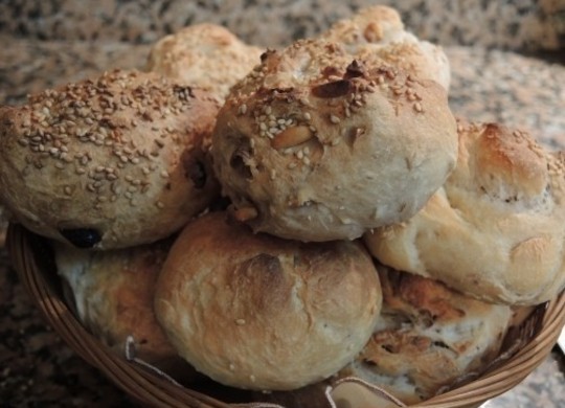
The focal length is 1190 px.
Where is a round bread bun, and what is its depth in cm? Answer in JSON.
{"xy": [332, 144], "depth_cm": 43.4}
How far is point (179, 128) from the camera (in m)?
0.498
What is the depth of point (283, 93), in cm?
45.1
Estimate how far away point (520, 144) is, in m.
0.486
